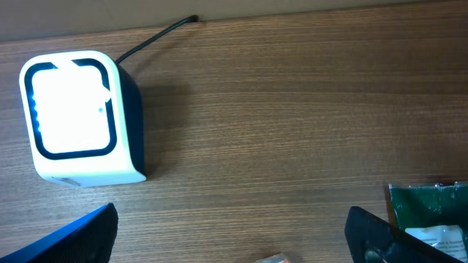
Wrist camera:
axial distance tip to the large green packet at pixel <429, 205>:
0.12m.
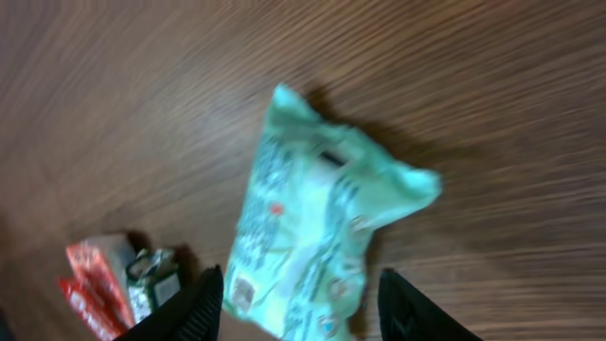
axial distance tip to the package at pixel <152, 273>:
0.08m.
